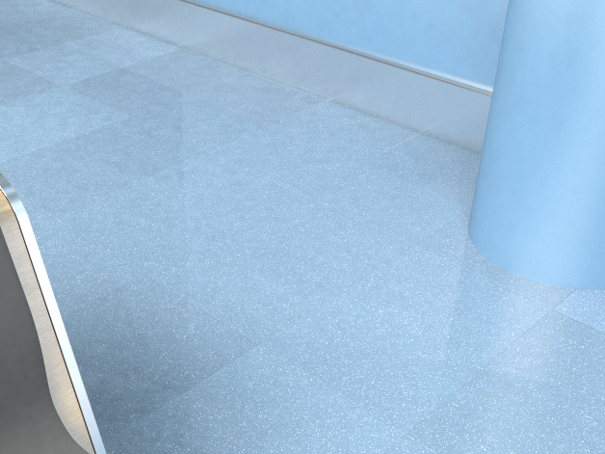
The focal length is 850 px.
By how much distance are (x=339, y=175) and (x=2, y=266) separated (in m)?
2.01

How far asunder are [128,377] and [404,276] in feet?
3.09

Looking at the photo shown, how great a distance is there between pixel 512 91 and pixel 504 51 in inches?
5.0

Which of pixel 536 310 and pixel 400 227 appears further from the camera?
pixel 400 227

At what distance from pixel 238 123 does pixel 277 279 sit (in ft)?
3.87

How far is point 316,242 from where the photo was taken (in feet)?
9.32

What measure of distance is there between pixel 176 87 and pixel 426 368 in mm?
2154

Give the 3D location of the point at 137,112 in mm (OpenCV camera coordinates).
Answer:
(-721, -501, 3702)

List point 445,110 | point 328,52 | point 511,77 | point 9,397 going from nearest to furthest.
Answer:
point 9,397 → point 511,77 → point 445,110 → point 328,52

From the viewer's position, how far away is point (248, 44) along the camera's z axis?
162 inches

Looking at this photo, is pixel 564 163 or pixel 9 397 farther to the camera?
pixel 564 163

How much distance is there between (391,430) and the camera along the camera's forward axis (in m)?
2.10

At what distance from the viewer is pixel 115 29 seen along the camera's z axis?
4.66 meters

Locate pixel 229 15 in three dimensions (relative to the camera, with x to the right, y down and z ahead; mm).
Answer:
(-352, -1014, 4136)

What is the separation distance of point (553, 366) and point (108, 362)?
3.93 feet

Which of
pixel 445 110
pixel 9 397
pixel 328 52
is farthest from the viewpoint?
pixel 328 52

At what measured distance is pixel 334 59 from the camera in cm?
380

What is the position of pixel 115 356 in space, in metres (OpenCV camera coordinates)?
(-0.51, 0.35, 2.28)

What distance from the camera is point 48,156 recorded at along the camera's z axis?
330cm

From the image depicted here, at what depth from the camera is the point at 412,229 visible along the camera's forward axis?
294 cm

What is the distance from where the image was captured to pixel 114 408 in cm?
211

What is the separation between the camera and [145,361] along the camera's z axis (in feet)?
7.44
